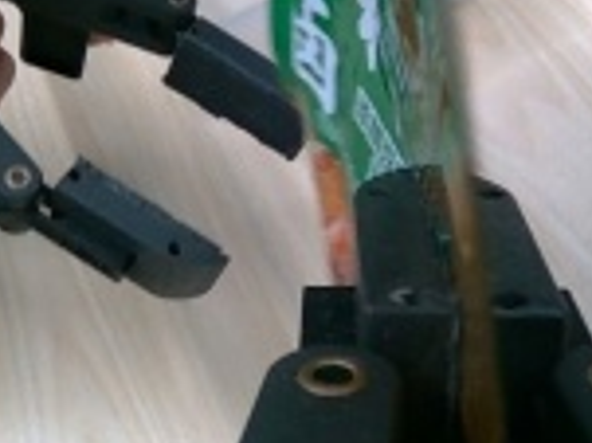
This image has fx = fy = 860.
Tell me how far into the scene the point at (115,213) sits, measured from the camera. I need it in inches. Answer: 7.2 inches.
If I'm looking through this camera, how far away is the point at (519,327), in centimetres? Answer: 7.4 centimetres.
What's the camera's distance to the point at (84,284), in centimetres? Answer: 30.2 centimetres.
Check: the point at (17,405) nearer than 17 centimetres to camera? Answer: Nope.
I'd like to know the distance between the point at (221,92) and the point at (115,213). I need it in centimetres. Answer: 5.3 centimetres.
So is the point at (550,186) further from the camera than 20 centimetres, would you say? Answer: Yep.
